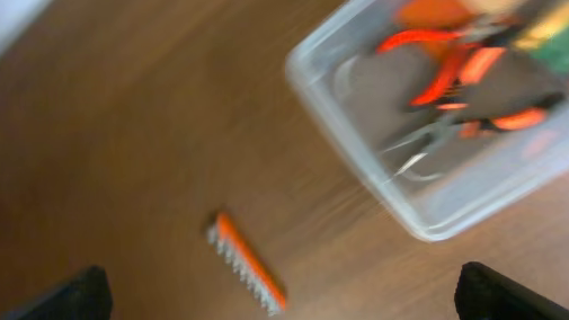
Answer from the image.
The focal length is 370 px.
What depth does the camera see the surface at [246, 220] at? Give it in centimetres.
From the lens, the surface at [246, 220] is about 41.9 centimetres away.
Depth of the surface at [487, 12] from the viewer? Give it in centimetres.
In this image, the depth of the surface at [487, 12] is roughly 33.1 centimetres.
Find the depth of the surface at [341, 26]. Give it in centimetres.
The surface at [341, 26] appears at a camera distance of 36.9 centimetres.
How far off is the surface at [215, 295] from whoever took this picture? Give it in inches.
Looking through the camera, the surface at [215, 295] is about 17.2 inches away.
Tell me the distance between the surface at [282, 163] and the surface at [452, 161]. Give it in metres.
The distance separating the surface at [282, 163] and the surface at [452, 161] is roughly 0.173 metres.
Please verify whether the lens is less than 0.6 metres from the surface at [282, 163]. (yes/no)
yes
